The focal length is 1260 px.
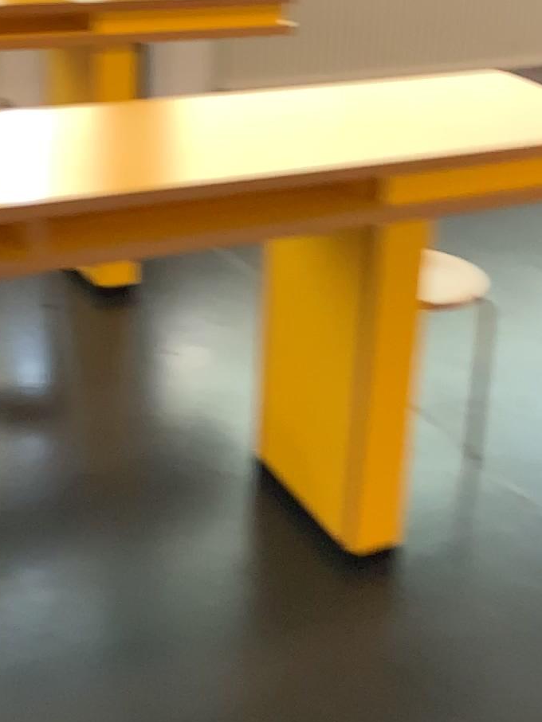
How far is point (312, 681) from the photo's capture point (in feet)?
7.62

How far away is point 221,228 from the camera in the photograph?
2.12 metres

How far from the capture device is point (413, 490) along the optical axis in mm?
2798

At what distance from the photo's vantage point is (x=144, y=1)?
357 centimetres

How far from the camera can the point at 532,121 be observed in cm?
253

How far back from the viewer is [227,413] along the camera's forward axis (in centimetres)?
322

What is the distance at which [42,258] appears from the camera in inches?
78.1

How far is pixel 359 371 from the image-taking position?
257 cm

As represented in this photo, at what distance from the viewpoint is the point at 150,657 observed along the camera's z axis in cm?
236

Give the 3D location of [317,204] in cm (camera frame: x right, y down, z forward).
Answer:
(8, -27, 216)

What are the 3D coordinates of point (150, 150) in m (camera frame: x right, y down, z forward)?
(-0.21, -0.37, 2.20)
